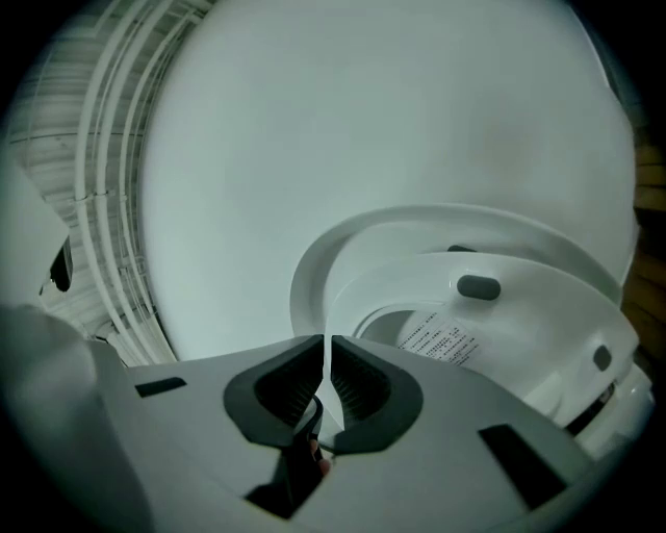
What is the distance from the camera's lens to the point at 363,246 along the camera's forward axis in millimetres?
213

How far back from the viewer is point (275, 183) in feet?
0.786

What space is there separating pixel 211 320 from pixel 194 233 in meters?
0.293

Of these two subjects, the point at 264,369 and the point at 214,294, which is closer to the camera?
the point at 264,369

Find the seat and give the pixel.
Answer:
[540,303]

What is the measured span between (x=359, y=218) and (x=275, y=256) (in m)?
0.166

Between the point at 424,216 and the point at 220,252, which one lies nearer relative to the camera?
the point at 424,216

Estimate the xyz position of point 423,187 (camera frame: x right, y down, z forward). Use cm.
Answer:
(11.5, -9.7, 17.1)

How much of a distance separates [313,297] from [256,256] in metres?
0.142

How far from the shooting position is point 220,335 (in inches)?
17.59

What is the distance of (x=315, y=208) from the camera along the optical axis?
22.6 cm

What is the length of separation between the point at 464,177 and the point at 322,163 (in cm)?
19.4

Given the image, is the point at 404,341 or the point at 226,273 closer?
the point at 404,341

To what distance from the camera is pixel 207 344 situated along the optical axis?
1.708 ft

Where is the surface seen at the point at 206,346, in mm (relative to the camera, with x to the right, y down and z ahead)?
(-549, 358, 533)

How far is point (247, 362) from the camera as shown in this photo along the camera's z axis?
65mm

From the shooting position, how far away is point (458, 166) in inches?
5.79

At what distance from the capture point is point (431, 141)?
150 millimetres
